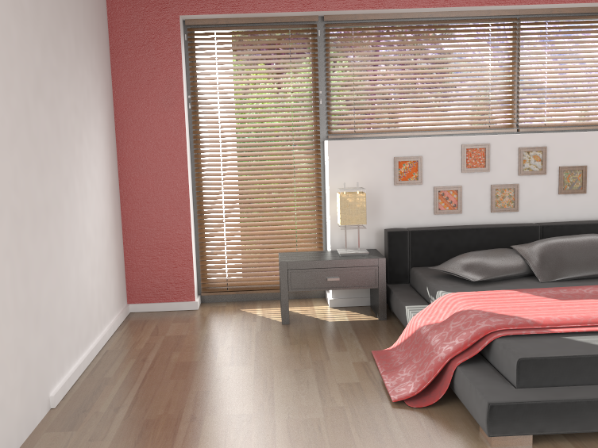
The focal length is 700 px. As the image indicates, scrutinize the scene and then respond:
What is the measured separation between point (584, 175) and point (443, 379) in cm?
257

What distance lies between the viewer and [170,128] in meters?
5.02

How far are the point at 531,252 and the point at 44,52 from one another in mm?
3071

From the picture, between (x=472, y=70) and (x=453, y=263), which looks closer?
(x=453, y=263)

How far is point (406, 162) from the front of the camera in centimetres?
503

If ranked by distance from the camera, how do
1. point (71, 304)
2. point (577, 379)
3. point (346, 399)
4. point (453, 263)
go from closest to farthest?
point (577, 379) < point (346, 399) < point (71, 304) < point (453, 263)

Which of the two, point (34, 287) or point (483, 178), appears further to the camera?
point (483, 178)

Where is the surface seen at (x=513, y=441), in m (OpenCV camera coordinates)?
(0.83, 0.85, 2.73)

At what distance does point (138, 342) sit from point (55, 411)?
44.2 inches

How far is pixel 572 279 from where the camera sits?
428 cm

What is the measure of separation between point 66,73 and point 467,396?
2.64 m

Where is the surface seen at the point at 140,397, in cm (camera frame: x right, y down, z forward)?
(-77, 84, 338)

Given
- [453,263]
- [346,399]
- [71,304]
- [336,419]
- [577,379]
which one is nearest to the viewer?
[577,379]

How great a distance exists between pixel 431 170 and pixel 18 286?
3.06m

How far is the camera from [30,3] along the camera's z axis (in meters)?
3.26

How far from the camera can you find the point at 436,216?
5.08 m

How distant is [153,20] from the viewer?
4928 mm

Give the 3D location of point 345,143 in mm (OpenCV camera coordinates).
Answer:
(330, -570, 4992)

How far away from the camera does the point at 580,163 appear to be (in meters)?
5.09

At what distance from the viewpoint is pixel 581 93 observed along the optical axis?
537cm

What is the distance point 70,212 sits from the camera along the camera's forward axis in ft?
12.3

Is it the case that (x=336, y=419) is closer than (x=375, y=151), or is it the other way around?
(x=336, y=419)

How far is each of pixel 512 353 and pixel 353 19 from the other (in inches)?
120
